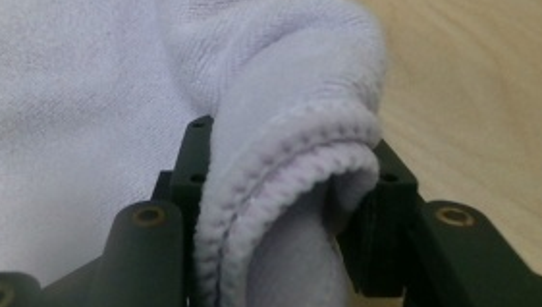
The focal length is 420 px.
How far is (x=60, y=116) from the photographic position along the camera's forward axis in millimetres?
156

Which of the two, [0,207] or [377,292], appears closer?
[377,292]

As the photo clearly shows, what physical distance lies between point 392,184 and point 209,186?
32mm

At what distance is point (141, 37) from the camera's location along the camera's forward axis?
0.161 meters

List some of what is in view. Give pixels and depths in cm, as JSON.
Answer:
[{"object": "towel", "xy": [72, 114], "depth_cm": 15.6}]

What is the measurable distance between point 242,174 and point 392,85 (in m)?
0.083

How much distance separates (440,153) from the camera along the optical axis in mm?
124

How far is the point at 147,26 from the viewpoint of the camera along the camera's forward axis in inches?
6.35

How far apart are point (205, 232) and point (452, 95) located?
0.307ft

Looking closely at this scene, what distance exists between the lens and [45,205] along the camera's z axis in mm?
139

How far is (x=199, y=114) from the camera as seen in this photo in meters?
0.136

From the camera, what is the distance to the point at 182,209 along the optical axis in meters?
0.075

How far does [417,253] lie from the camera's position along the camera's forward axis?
71 millimetres

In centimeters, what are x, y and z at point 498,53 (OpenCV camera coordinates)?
(6.9, -3.1, 13.1)

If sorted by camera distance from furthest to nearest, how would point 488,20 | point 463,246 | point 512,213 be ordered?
point 488,20 > point 512,213 > point 463,246

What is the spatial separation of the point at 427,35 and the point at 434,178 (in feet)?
0.162

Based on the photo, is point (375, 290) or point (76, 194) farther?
point (76, 194)

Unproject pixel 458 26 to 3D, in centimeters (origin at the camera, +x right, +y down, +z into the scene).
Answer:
(6.0, -4.1, 13.8)
